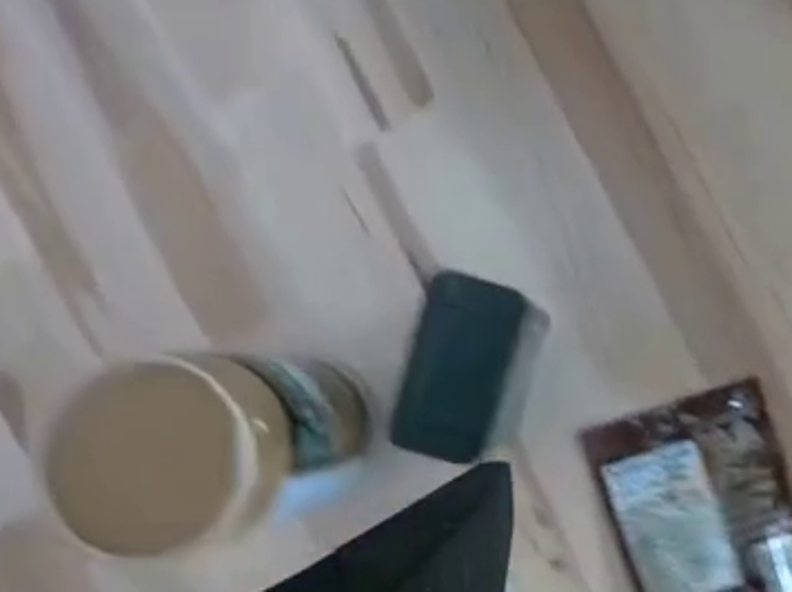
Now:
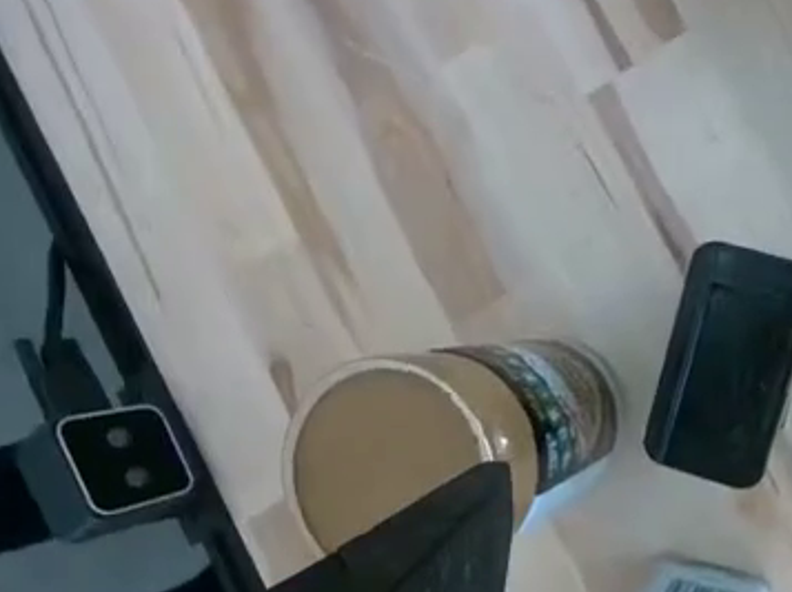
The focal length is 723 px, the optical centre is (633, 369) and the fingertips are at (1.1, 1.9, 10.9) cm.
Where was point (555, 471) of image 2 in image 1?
[308, 459]
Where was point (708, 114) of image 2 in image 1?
[458, 173]
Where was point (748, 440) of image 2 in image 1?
[476, 429]
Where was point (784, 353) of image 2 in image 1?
[503, 359]
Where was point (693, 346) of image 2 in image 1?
[433, 355]
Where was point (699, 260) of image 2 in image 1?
[439, 286]
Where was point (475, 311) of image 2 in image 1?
[232, 325]
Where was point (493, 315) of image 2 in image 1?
[249, 328]
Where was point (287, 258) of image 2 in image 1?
[19, 270]
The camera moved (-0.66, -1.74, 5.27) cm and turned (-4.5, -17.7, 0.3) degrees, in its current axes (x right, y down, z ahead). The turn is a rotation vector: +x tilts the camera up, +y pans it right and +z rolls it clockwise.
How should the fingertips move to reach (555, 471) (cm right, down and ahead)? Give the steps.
In image 1: (308, 459)
Lens distortion: small
Without the rotation = (308, 459) rotated by (4.5, 17.7, -0.3) degrees = (552, 397)
Parallax in y = 397 - 471 = -74 px
Pixels from centre = 397 - 369 = 28 px
Depth = (focal length * move down - pixels from centre * move ahead) / parallax = (723 * (-1.74) - 28 * 5.27) / (-74) = (-1258.02 - 147.56) / (-74) = -1405.58 / (-74) = 19.0 cm
Right of the camera = (x - centre x) * depth / focal length = (555 - 633) * 19.0 / 723 = -2.0 cm
Down from the camera = (y - centre y) * depth / focal length = (471 - 369) * 19.0 / 723 = 2.7 cm
Offset = (right, down, depth) - fingertips = (-2.0, 2.7, 19.0) - (1.1, 1.9, 10.9) = (-3.1, 0.8, 8.1) cm
If I closed now, would that point be between the fingertips? no
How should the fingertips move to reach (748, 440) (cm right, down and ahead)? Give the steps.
In image 1: (476, 429)
Lens distortion: small
Without the rotation = (476, 429) rotated by (4.5, 17.7, -0.3) degrees = (702, 371)
Parallax in y = 371 - 440 = -69 px
Pixels from centre = 371 - 369 = 2 px
Depth = (focal length * move down - pixels from centre * move ahead) / parallax = (723 * (-1.74) - 2 * 5.27) / (-69) = (-1258.02 - 10.54) / (-69) = -1268.56 / (-69) = 18.4 cm
Right of the camera = (x - centre x) * depth / focal length = (748 - 633) * 18.4 / 723 = 2.9 cm
Down from the camera = (y - centre y) * depth / focal length = (440 - 369) * 18.4 / 723 = 1.8 cm
Offset = (right, down, depth) - fingertips = (2.9, 1.8, 18.4) - (1.1, 1.9, 10.9) = (1.8, -0.1, 7.5) cm
If I closed now, would that point be between the fingertips? no
